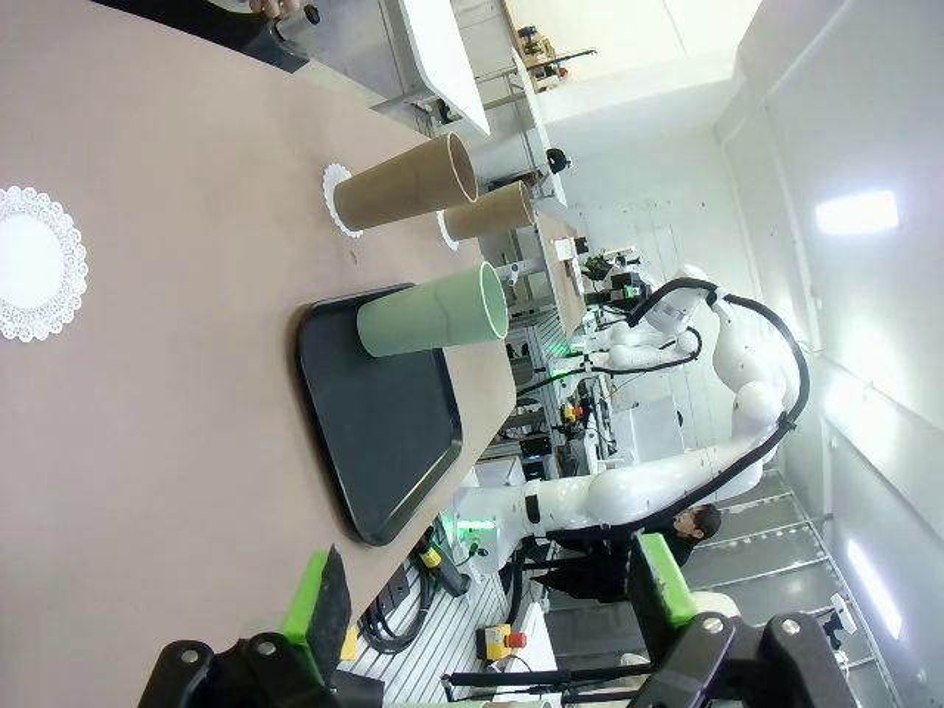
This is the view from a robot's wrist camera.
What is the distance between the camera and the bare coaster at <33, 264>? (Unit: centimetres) 24.4 centimetres
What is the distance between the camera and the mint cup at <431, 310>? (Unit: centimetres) 56.1 centimetres
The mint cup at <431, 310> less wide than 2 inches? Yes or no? no
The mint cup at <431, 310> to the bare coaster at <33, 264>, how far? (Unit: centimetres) 38.9 centimetres
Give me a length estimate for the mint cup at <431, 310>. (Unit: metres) 0.171 metres
